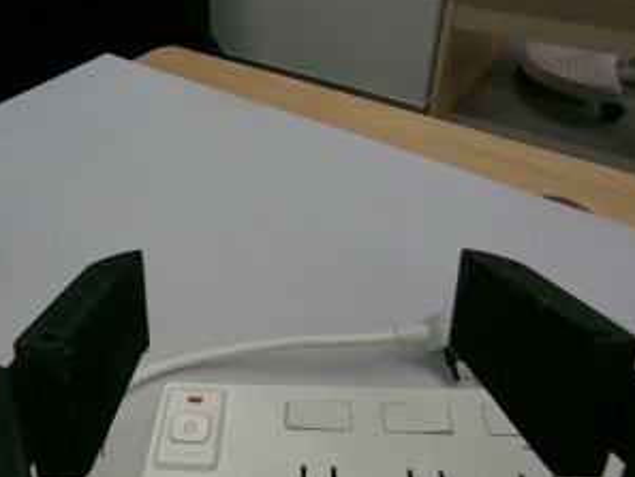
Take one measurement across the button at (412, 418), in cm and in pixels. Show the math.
Actual size ≈ 2.9 cm
Edge pixels: (383, 418), (450, 418)
Size in pixels = 450 − 383 = 67 px
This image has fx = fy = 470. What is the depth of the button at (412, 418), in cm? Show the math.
Depth = focal length × actual size / size in pixels = 470 × 2.9 / 67 = 20.3 cm
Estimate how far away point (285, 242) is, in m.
0.329
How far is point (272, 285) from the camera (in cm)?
30.2
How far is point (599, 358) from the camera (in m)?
0.066
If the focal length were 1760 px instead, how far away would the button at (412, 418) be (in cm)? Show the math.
Depth = focal length × actual size / size in pixels = 1760 × 2.9 / 67 = 76.2 cm
